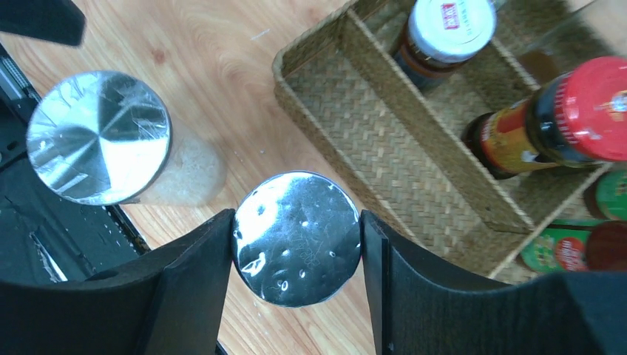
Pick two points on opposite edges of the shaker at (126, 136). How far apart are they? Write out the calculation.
Actual size ≈ 6.5 cm
Endpoints: (126, 203), (127, 74)
Apparent size = sqrt((127 - 126)^2 + (203 - 74)^2) = 129 px
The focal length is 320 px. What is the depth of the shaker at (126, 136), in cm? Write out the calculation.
Depth = focal length * actual size / apparent size = 320 * 6.5 / 129 = 16.1 cm
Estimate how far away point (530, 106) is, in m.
0.221
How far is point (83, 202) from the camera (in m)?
0.153
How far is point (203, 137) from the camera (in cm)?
31.2
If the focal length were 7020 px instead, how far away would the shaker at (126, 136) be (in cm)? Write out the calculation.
Depth = focal length * actual size / apparent size = 7020 * 6.5 / 129 = 353.7 cm
